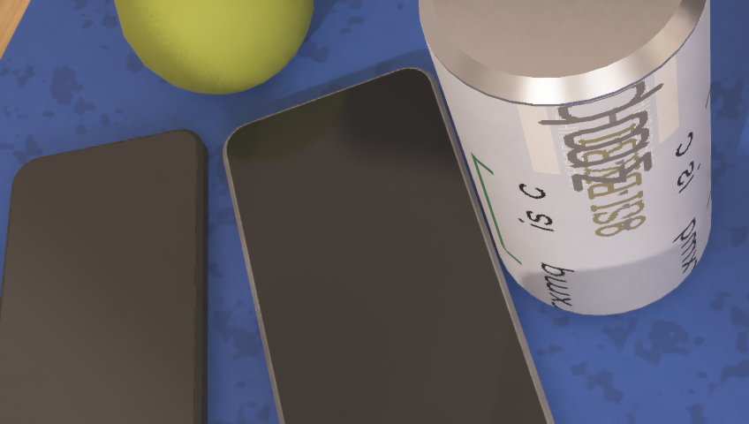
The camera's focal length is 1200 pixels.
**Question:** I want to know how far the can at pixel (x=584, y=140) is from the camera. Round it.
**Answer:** Around 27cm.

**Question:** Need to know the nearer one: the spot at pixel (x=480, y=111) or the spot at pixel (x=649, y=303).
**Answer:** The spot at pixel (x=480, y=111) sits closer.

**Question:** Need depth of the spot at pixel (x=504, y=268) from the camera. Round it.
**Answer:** The camera is 37cm from the spot at pixel (x=504, y=268).

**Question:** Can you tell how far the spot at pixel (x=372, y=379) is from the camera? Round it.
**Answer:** The spot at pixel (x=372, y=379) sits about 36cm away.

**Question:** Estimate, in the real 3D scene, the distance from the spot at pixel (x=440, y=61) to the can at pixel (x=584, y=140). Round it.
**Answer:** Somewhere around 4cm.

